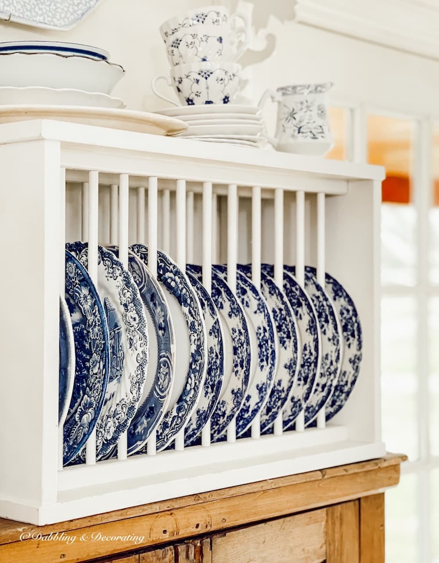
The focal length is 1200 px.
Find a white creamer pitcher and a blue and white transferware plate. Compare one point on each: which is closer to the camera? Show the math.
White creamer pitcher: pixel (302, 118), depth ≈ 169.4 cm
Blue and white transferware plate: pixel (120, 347), depth ≈ 142.4 cm
Depths: 142.4 < 169.4
Answer: blue and white transferware plate
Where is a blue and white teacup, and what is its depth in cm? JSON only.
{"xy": [201, 83], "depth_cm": 159.5}
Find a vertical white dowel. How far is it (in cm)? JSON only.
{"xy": [62, 279], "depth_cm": 140.6}
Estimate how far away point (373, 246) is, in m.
1.695
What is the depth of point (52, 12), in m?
1.612
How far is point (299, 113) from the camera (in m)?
1.694
